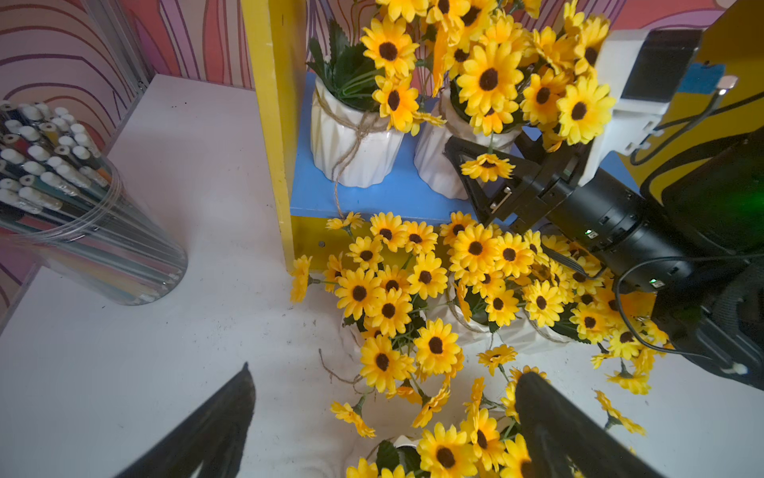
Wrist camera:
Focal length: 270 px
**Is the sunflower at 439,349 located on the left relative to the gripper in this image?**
No.

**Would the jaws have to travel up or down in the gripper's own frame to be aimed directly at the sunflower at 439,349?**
Down.

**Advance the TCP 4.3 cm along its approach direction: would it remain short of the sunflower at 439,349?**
Yes.

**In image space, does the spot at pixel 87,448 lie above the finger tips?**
No.

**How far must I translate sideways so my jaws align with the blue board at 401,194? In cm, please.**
2 cm to the right.

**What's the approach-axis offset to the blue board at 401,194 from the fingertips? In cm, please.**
21 cm.

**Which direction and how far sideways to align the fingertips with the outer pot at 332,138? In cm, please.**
4 cm to the left.

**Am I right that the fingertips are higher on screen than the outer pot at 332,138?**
No.

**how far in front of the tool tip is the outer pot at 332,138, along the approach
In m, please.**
0.18 m.

